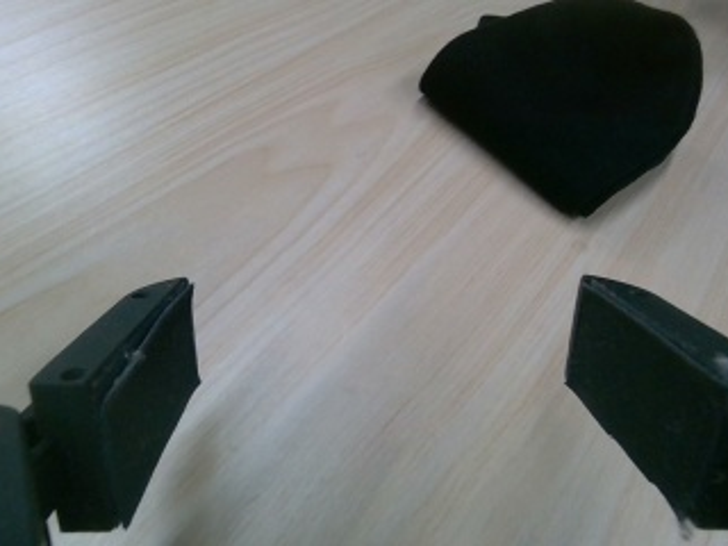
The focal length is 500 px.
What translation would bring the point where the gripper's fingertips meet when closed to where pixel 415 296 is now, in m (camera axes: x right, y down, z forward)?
(0.013, 0.000, 0.043)

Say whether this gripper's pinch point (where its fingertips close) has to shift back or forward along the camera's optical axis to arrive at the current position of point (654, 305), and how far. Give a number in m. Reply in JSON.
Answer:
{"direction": "back", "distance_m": 0.030}

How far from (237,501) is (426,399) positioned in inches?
2.21

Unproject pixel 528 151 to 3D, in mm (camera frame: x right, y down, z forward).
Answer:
(62, -46, 190)

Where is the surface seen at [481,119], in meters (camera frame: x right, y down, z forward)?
(0.046, -0.060, 0.196)

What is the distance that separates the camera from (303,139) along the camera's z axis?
0.615 ft

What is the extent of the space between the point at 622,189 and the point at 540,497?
13.1 cm

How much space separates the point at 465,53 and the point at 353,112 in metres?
0.05

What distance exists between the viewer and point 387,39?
0.24 meters

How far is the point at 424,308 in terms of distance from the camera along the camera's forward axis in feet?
0.51

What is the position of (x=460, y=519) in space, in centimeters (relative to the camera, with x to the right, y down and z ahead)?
(2.4, 6.1, 12.3)

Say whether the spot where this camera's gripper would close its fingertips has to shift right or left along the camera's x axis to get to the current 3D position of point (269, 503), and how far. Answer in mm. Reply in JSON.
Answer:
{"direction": "left", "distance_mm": 25}

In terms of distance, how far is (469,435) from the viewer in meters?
0.14

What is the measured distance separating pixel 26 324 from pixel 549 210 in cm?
17.7

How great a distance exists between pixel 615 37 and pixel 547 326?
13.3 centimetres

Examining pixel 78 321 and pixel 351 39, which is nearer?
pixel 78 321

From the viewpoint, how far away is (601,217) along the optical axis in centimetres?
19.3

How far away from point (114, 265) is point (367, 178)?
0.09 m

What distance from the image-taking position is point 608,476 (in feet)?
0.45

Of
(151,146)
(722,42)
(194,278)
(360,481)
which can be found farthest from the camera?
(722,42)

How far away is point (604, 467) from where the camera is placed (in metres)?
0.14

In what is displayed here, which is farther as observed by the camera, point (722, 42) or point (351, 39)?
point (722, 42)

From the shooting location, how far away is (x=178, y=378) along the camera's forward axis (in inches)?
3.41

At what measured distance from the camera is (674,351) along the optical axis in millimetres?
73

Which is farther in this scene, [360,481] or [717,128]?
[717,128]

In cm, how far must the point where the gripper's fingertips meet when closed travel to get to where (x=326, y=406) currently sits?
3.6

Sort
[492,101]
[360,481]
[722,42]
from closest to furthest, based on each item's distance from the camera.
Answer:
[360,481] → [492,101] → [722,42]
